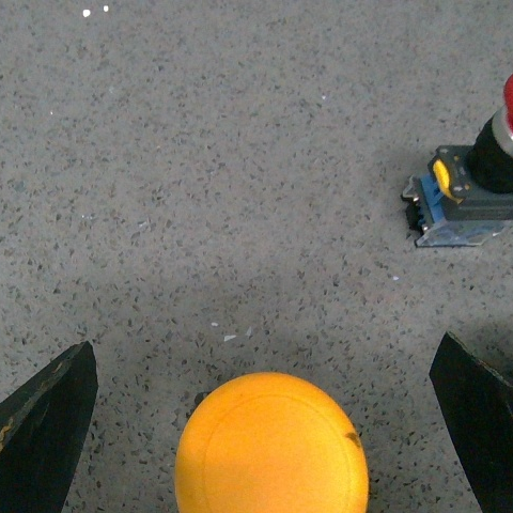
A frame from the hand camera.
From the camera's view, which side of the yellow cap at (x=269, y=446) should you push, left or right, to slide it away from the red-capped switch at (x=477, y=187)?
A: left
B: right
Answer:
B
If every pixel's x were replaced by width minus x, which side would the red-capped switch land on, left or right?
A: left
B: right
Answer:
A
